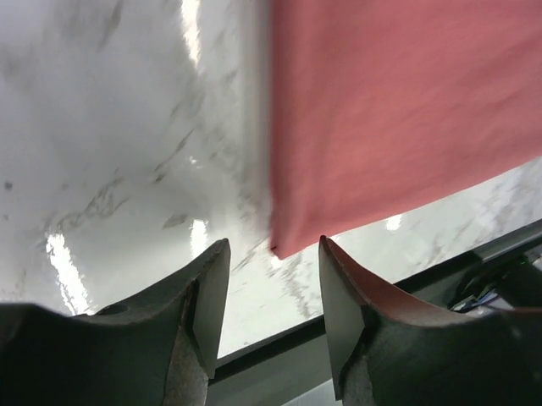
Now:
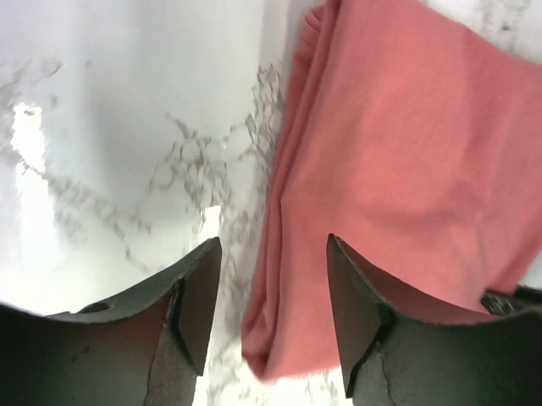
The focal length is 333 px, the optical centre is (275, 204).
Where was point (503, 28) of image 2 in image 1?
out of view
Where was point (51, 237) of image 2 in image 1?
out of view
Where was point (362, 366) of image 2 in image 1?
on the gripper
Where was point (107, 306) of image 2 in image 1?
on the gripper
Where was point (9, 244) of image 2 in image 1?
out of view
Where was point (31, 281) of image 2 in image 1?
out of view
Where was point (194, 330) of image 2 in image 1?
on the gripper
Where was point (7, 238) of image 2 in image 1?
out of view
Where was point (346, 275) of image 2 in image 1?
on the gripper
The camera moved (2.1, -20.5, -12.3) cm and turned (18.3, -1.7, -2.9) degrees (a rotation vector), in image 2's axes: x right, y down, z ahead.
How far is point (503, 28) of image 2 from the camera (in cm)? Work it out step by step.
Match in image 1: out of view, so can't triangulate
Depth ≈ 20.5 cm
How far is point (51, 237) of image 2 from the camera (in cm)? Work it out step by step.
Match in image 1: out of view, so can't triangulate
Depth ≈ 14.0 cm
